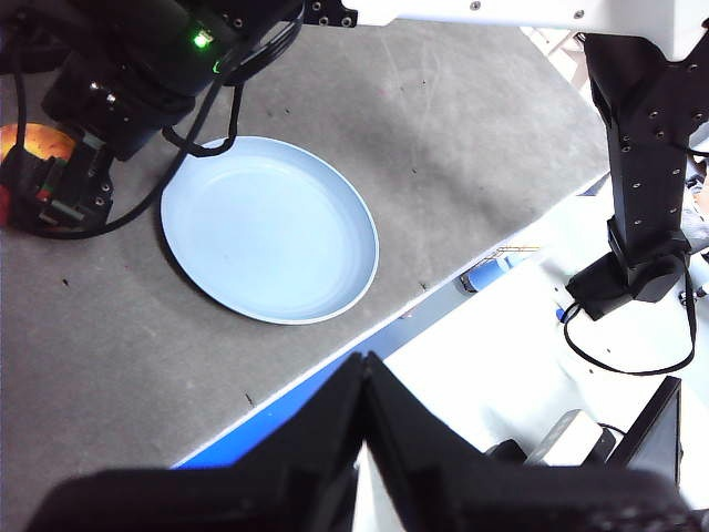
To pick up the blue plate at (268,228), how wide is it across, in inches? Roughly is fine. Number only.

8

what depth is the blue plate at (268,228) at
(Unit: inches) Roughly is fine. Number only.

18

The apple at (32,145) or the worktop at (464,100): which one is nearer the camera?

apple

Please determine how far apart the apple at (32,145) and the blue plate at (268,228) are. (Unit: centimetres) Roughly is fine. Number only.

19

